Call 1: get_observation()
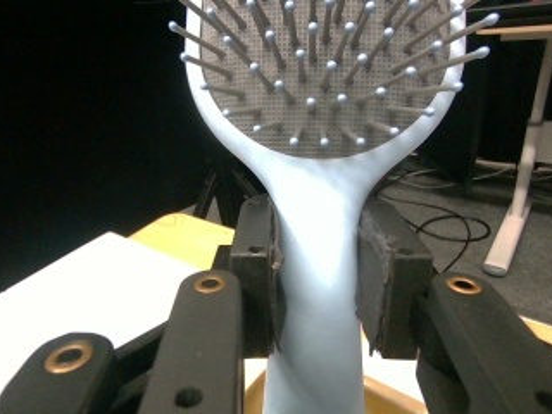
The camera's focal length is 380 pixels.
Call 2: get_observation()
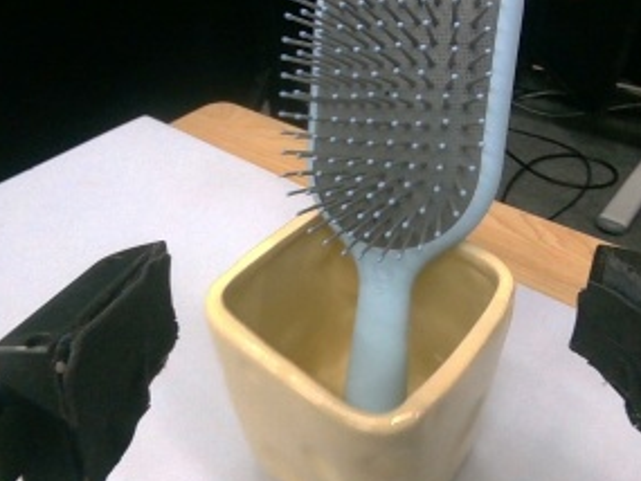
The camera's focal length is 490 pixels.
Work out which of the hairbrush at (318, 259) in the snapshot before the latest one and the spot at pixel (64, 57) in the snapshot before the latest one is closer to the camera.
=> The hairbrush at (318, 259) in the snapshot before the latest one
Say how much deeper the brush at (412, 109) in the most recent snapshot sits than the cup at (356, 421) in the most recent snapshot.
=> 3 cm
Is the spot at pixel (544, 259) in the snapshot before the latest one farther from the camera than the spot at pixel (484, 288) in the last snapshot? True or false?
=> True
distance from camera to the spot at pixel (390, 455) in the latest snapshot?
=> 13 cm
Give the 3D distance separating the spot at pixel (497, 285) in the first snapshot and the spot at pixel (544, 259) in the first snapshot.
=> 23 cm
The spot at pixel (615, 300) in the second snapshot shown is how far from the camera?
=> 8 cm
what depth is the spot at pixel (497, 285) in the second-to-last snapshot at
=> 117 cm
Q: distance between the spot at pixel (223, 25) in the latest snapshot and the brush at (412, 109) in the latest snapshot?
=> 106 cm
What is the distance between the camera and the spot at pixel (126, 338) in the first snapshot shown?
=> 30 cm
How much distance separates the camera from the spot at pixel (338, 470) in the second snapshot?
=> 14 cm
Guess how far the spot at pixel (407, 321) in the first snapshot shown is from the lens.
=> 7 cm
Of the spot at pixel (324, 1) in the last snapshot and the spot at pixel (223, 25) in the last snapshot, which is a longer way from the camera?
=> The spot at pixel (223, 25) in the last snapshot
